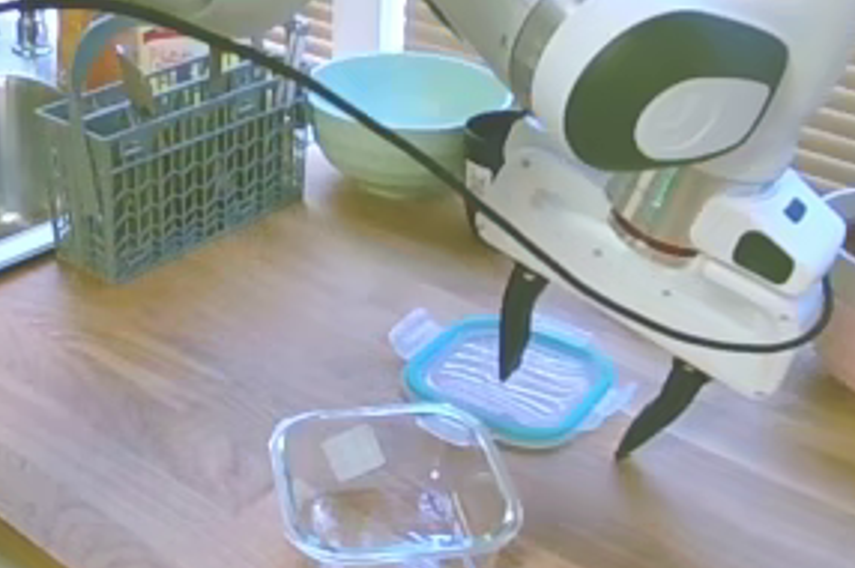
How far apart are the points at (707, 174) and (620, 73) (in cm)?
11.7
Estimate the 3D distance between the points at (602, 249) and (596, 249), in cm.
0.4
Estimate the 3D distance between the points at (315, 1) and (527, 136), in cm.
31.0
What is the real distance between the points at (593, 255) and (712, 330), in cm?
7.6
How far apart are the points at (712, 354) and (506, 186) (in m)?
0.148
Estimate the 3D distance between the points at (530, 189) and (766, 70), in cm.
18.7
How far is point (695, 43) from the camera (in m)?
0.495
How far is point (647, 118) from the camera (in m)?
0.508
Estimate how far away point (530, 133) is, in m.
0.685
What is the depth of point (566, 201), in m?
0.675
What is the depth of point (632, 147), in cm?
51.8
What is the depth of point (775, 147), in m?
0.580
